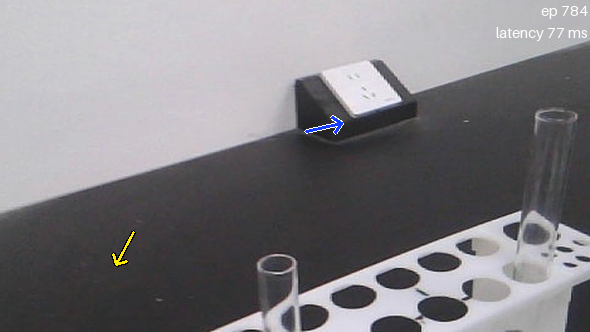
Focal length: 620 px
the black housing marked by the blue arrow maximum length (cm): 15.4
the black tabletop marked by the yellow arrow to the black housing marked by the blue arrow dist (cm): 35.6
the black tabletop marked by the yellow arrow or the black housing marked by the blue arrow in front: black tabletop
